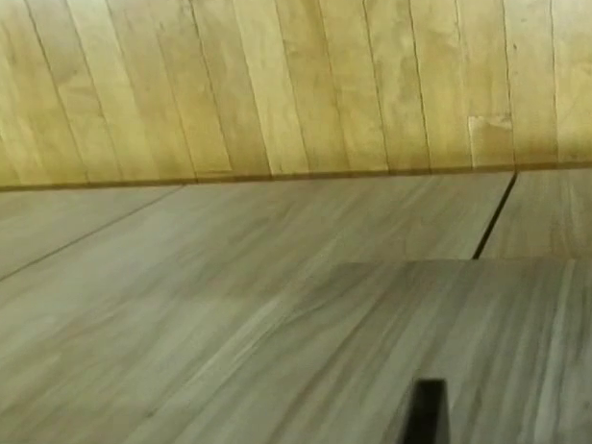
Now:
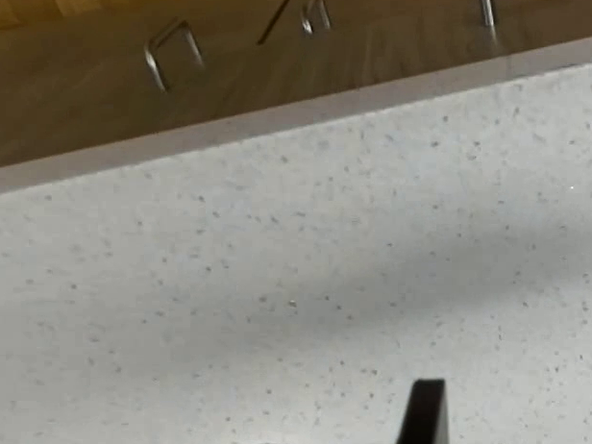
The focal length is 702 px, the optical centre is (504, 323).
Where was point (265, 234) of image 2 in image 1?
out of view
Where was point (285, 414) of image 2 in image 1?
out of view
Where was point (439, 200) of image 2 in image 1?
out of view
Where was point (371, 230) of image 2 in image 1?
out of view
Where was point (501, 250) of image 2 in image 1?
out of view
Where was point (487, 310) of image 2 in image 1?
out of view
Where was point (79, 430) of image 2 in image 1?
out of view
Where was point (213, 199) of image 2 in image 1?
out of view
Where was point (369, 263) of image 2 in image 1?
out of view
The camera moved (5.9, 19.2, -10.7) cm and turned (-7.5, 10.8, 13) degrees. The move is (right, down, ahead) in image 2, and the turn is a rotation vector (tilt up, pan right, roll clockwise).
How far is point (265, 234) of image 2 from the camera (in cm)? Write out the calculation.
In image 1: out of view, so can't triangulate
Estimated depth ≈ 28.9 cm
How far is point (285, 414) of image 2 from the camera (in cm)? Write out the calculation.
In image 1: out of view, so can't triangulate
Estimated depth ≈ 34.3 cm
